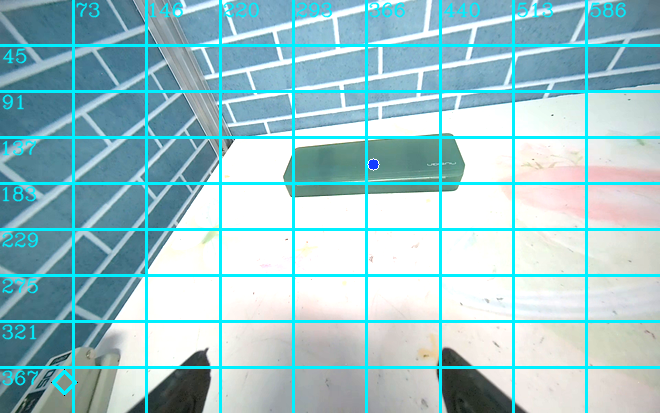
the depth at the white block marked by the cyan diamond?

Roughly 16.0 centimeters from the viewpoint.

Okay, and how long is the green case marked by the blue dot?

It's about 20.1 centimeters long.

